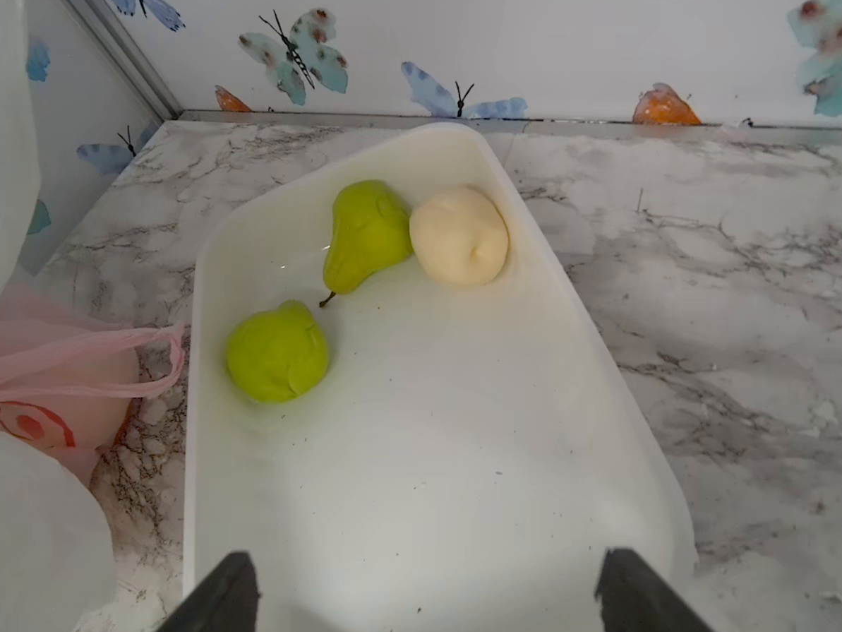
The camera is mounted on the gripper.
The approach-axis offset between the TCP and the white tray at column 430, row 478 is 17.1 cm.
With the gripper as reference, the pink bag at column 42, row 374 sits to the left.
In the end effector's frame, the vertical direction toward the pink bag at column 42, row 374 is down.
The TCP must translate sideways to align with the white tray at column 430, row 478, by 0.8 cm right.
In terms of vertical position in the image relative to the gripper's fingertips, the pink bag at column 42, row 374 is further up.
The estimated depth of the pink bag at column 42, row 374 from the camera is 32.9 cm.
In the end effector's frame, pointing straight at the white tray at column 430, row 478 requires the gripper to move down.
